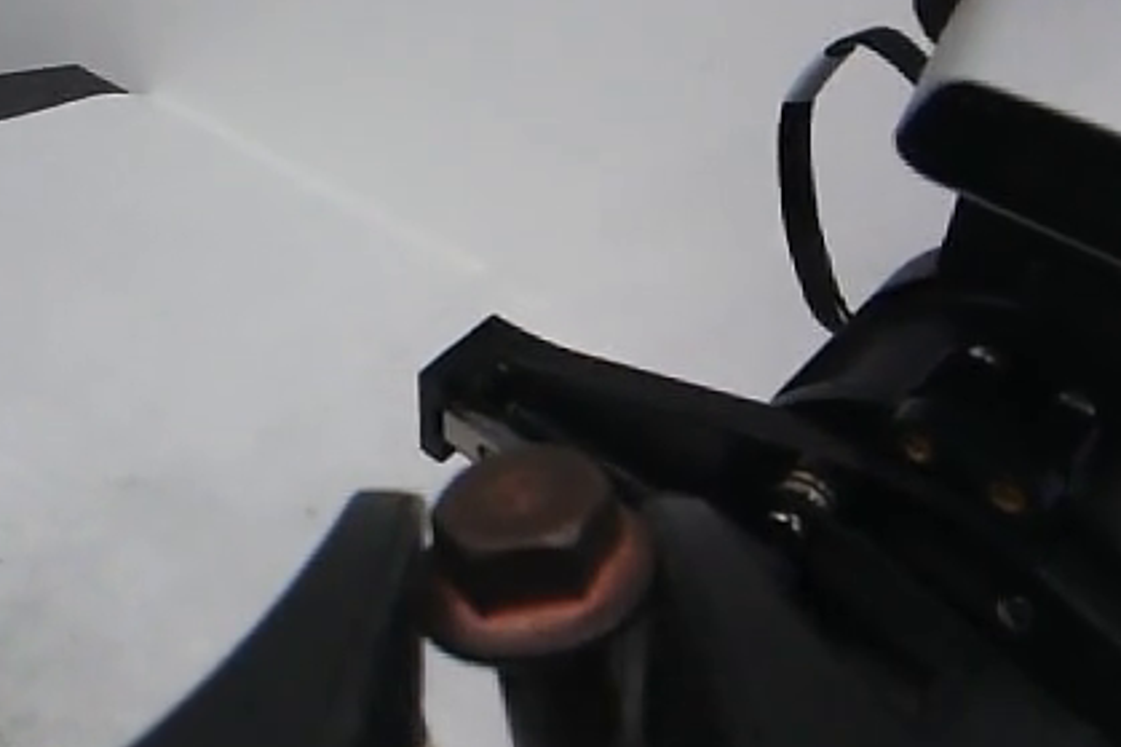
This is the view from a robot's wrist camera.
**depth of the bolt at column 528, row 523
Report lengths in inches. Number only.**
3.9

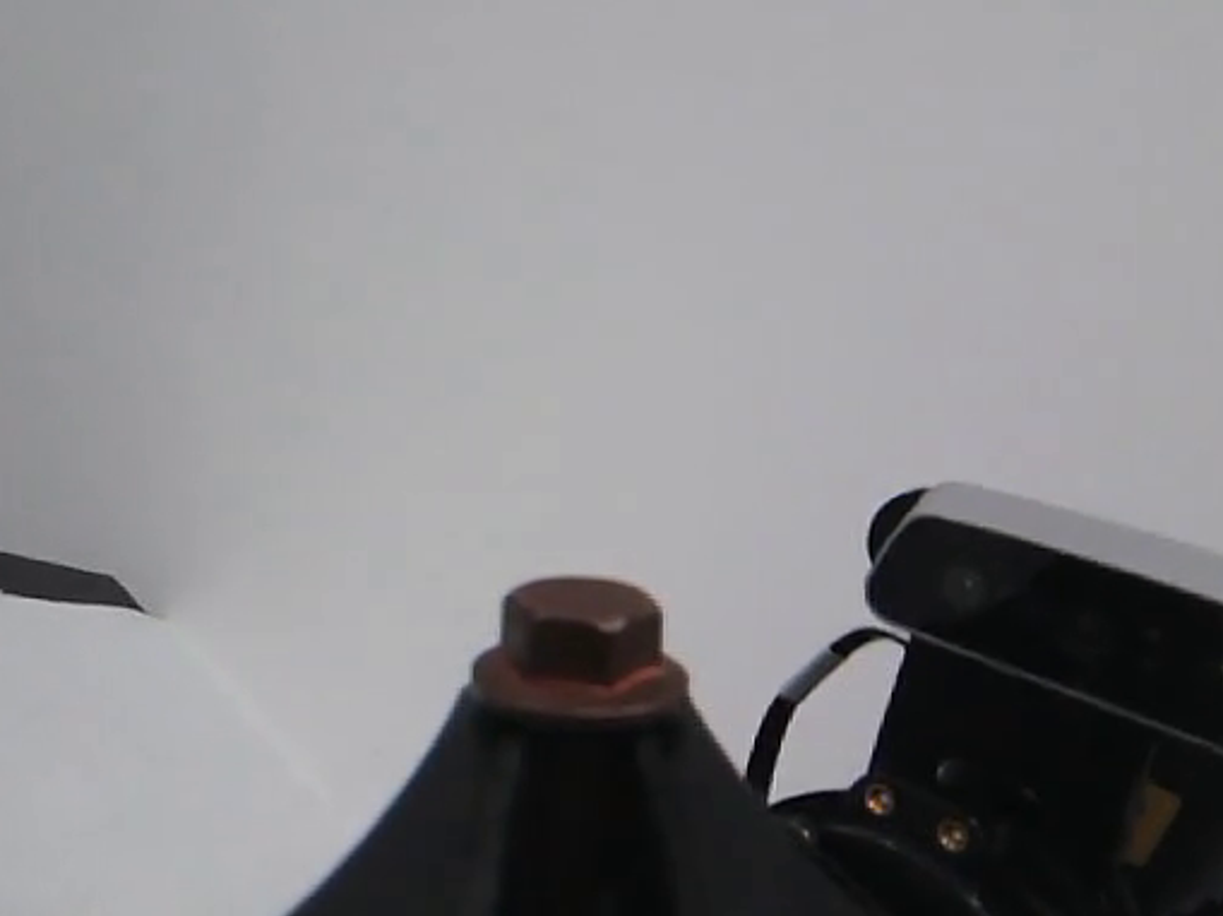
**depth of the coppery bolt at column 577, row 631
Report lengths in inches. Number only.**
4.1

